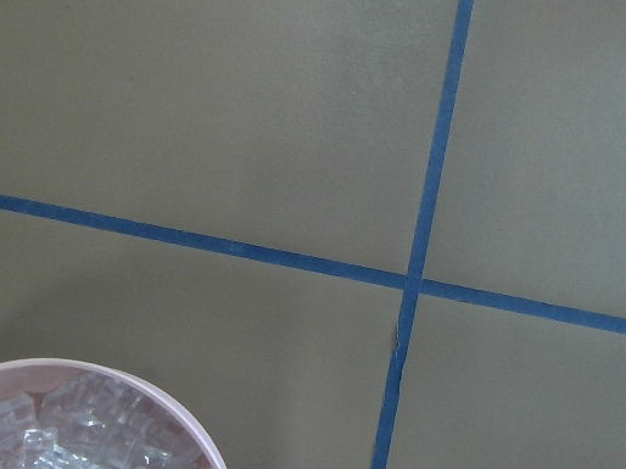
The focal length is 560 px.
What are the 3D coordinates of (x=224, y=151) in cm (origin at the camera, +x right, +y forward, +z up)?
(-6.1, 39.0, 5.7)

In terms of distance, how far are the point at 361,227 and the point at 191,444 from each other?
0.17m

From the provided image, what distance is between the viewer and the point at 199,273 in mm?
381

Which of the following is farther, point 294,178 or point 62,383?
point 294,178

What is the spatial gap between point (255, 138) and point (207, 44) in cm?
7.6

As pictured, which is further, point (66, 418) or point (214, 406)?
point (214, 406)

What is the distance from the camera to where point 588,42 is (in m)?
0.39

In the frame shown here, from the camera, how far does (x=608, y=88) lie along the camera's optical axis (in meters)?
0.39

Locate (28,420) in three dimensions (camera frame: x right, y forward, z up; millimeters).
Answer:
(-167, 329, -110)

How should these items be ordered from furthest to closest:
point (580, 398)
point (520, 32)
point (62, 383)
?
point (520, 32) > point (580, 398) > point (62, 383)

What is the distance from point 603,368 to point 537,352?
0.04 metres

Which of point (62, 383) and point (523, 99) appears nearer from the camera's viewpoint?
point (62, 383)

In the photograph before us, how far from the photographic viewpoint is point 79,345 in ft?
1.24

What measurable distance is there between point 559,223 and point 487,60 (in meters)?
0.12

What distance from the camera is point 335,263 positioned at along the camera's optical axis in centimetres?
38.0

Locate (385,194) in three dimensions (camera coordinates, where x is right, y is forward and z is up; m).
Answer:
(0.049, 0.384, 0.027)

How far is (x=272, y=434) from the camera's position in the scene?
0.37m

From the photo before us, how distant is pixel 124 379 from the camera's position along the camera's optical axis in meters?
0.28

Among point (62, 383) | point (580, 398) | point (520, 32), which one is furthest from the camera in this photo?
point (520, 32)

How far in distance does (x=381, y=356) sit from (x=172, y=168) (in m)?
0.19

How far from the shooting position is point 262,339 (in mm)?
376

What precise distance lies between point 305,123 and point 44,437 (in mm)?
254

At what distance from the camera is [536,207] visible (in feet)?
1.25
